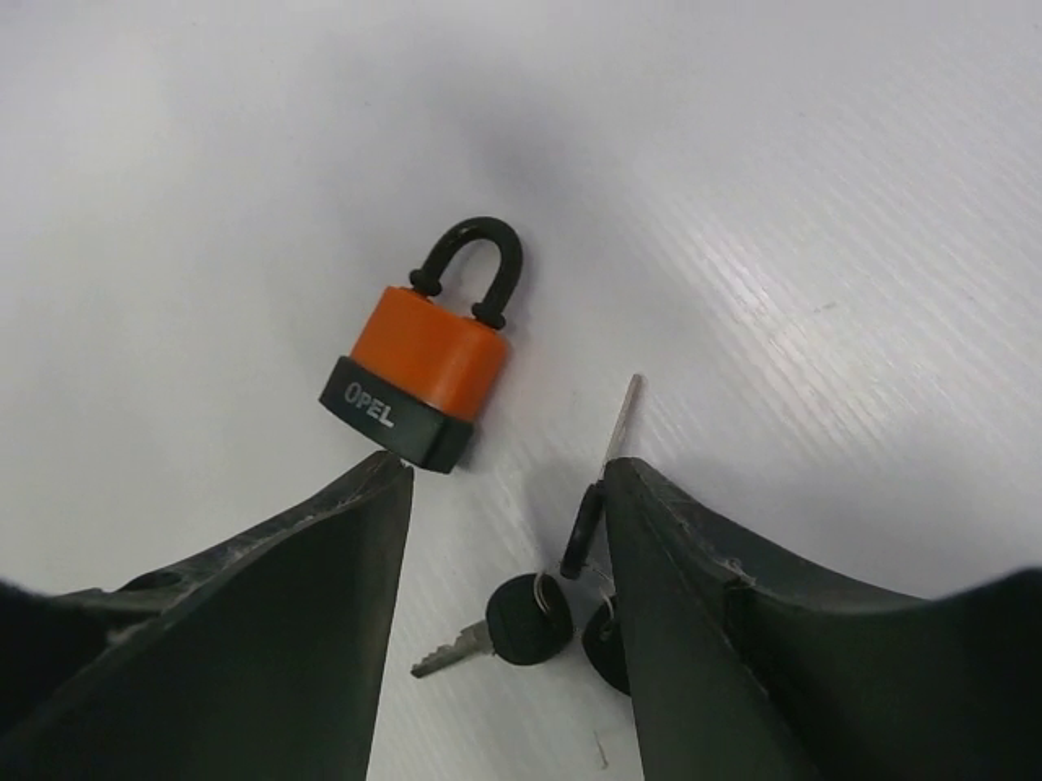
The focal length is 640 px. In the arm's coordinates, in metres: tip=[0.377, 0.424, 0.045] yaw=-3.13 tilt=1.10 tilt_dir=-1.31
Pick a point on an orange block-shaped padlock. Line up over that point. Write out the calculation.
Orange block-shaped padlock: pixel (414, 381)
Spot straight below the gripper: (554, 470)
Offset right in the image ≈ -0.033 m
Offset up in the image ≈ 0.024 m
Image right, in the arm's axes = (cos(yaw), sin(yaw)) = (cos(-3.13), sin(-3.13)) = (-1.000, -0.012)
Image up, in the arm's axes = (-sin(yaw), cos(yaw)) = (0.012, -1.000)
Move = offset right * image right + offset up * image up = -0.033 * (-1.000, -0.012) + 0.024 * (0.012, -1.000) = (0.033, -0.024) m
New position = tip + move = (0.377, 0.424) + (0.033, -0.024) = (0.410, 0.400) m
Distance to move = sqrt(0.033^2 + (-0.024)^2) = 0.041 m
Lined up before the move (within 0.02 m)? 0.041 >= 0.02, so no
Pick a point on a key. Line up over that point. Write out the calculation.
Key: pixel (526, 627)
Spot straight below the gripper: (554, 470)
Offset right in the image ≈ -0.006 m
Offset up in the image ≈ -0.041 m
Image right, in the arm's axes = (cos(yaw), sin(yaw)) = (cos(-3.13), sin(-3.13)) = (-1.000, -0.012)
Image up, in the arm's axes = (-sin(yaw), cos(yaw)) = (0.012, -1.000)
Move = offset right * image right + offset up * image up = -0.006 * (-1.000, -0.012) + (-0.041) * (0.012, -1.000) = (0.006, 0.041) m
New position = tip + move = (0.377, 0.424) + (0.006, 0.041) = (0.383, 0.465) m
Distance to move = sqrt(0.006^2 + 0.041^2) = 0.041 m
Lined up before the move (within 0.02 m)? 0.041 >= 0.02, so no
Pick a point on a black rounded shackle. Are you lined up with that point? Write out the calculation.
Black rounded shackle: pixel (479, 228)
Spot straight below the gripper: (554, 470)
Offset right in the image ≈ -0.020 m
Offset up in the image ≈ 0.071 m
Image right, in the arm's axes = (cos(yaw), sin(yaw)) = (cos(-3.13), sin(-3.13)) = (-1.000, -0.012)
Image up, in the arm's axes = (-sin(yaw), cos(yaw)) = (0.012, -1.000)
Move = offset right * image right + offset up * image up = -0.020 * (-1.000, -0.012) + 0.071 * (0.012, -1.000) = (0.021, -0.071) m
New position = tip + move = (0.377, 0.424) + (0.021, -0.071) = (0.398, 0.353) m
Distance to move = sqrt(0.021^2 + (-0.071)^2) = 0.074 m
Lined up (within 0.02 m)? 0.074 >= 0.02, so no
